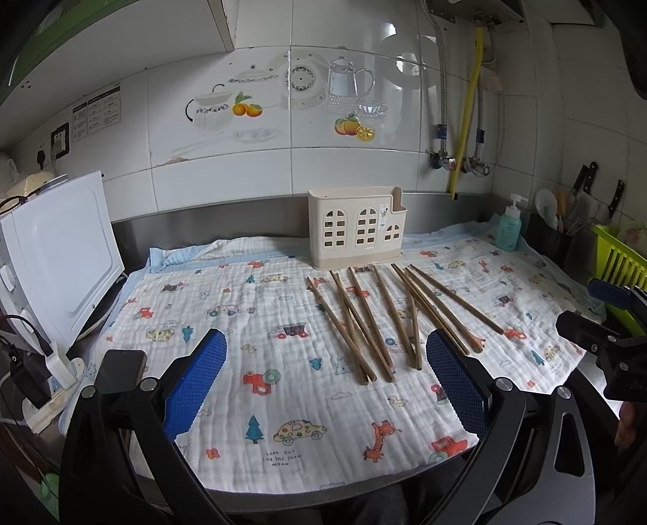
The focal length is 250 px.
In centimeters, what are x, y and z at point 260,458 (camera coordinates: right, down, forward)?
(-6.1, 18.3, 17.0)

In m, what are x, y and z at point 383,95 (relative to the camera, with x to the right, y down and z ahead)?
(0.136, -0.397, 0.488)

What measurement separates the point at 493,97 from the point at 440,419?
870mm

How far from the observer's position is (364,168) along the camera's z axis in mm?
567

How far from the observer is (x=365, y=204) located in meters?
0.43

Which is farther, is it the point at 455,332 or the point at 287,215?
the point at 287,215

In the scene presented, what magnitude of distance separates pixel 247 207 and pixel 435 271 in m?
0.42

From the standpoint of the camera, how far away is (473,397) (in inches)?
2.53

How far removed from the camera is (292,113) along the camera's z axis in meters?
0.47

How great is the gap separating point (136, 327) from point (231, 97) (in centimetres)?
47.8

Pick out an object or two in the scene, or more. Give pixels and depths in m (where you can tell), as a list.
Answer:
- white printed cloth (283, 404): 0.228 m
- cream utensil holder (356, 232): 0.458 m
- phone (119, 368)
- white appliance (61, 259)

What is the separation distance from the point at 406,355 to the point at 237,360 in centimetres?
21.2

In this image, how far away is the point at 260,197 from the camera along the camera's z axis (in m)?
0.54

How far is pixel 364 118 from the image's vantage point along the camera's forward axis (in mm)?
508

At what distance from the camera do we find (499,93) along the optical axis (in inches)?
20.30

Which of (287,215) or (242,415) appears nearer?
(242,415)

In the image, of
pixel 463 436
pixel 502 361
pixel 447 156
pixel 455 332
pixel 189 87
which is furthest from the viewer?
pixel 447 156

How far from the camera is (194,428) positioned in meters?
0.19
